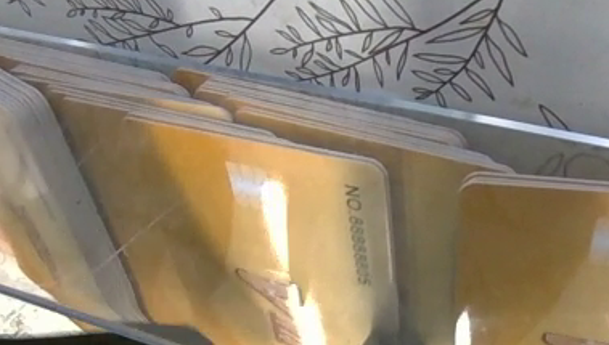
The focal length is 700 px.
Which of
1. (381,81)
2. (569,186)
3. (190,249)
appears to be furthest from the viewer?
(190,249)

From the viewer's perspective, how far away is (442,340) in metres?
0.132

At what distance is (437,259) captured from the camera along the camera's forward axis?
0.123 m

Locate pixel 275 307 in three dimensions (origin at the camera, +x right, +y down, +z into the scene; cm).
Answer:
(-0.6, 2.9, 14.7)

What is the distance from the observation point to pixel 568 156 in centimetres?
11.3

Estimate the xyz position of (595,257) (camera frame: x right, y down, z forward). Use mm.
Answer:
(48, 14, 110)

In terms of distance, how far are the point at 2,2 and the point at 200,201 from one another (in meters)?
0.066

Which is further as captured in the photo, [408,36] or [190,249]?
[190,249]

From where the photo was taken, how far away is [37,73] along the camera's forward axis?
15.3cm

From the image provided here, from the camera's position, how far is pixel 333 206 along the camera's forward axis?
12.7cm

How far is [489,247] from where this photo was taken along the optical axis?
4.62 inches

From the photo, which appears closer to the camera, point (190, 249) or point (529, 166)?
point (529, 166)

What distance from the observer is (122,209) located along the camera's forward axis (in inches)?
5.93

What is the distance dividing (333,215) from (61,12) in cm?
7.5

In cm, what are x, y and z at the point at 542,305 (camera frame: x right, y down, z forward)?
(4.3, 2.4, 11.9)

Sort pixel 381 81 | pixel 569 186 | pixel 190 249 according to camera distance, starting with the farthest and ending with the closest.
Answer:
pixel 190 249
pixel 381 81
pixel 569 186

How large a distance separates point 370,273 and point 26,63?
85 millimetres

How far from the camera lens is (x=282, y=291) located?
144 millimetres

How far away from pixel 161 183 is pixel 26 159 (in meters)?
0.033

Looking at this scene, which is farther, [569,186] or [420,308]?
[420,308]

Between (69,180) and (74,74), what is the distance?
2.2 centimetres

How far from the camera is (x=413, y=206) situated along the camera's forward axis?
12.0cm

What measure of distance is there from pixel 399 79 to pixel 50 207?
8.4cm
